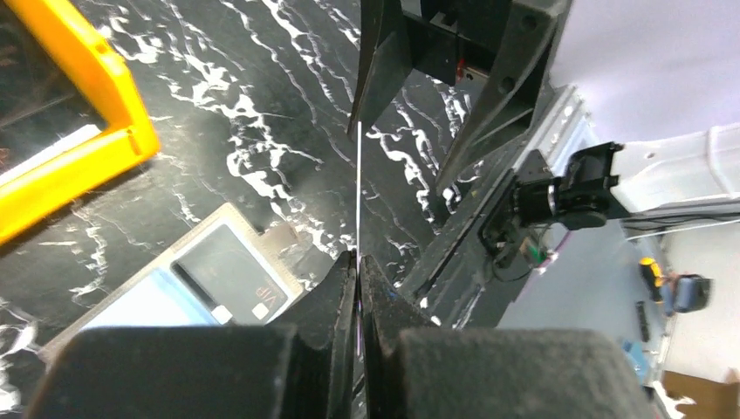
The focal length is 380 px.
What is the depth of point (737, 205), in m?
0.61
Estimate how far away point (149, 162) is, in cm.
29.0
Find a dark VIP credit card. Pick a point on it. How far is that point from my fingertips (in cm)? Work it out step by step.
Where the fingertips would meet: pixel (357, 258), depth ≈ 14.9 cm
Dark VIP credit card: pixel (219, 268), depth ≈ 30.1 cm
Forward = object depth - fingertip depth = 30.1 - 14.9 = 15.2 cm
Right of the fingertips ≈ -11.2 cm
Down from the fingertips ≈ 2.6 cm
Straight-line distance = √(forward² + right² + down²) = √(15.2² + (-11.2)² + 2.6²) = 19.1 cm
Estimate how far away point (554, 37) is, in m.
0.18
